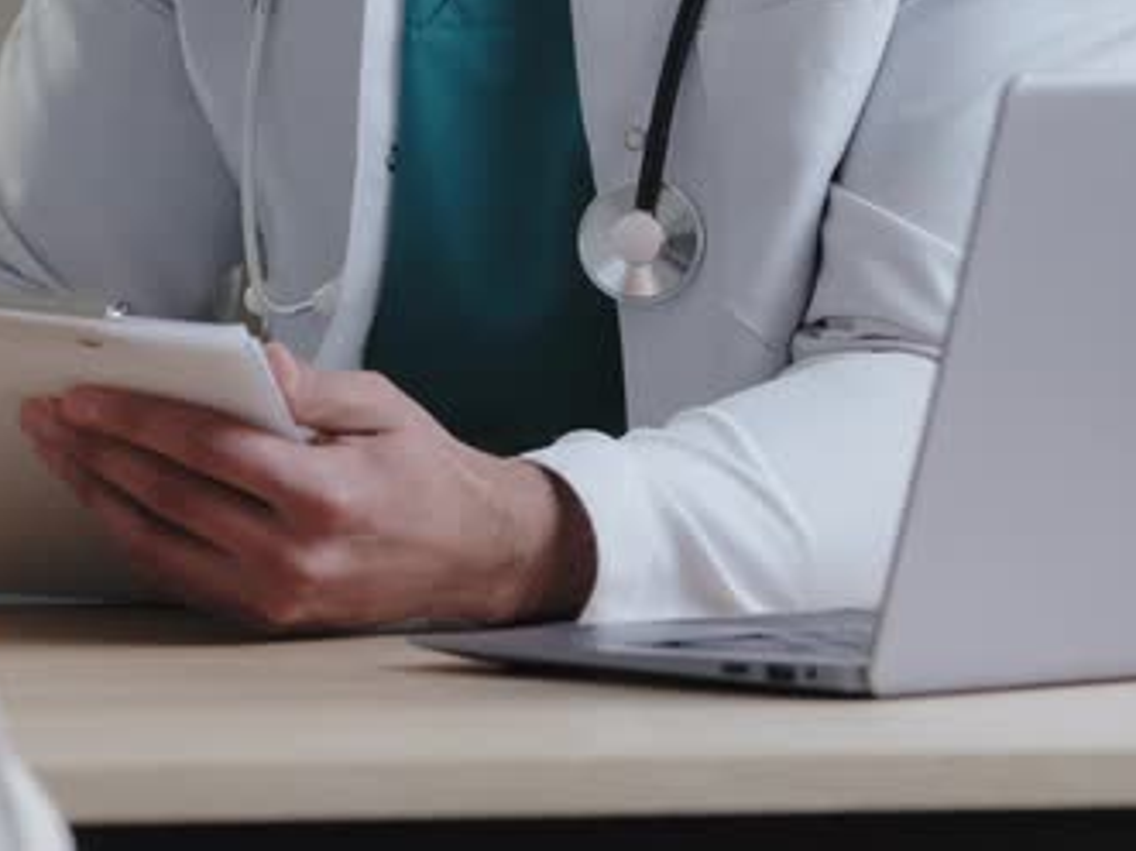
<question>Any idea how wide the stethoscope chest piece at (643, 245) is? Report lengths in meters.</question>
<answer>Best guess: 0.05 m.</answer>
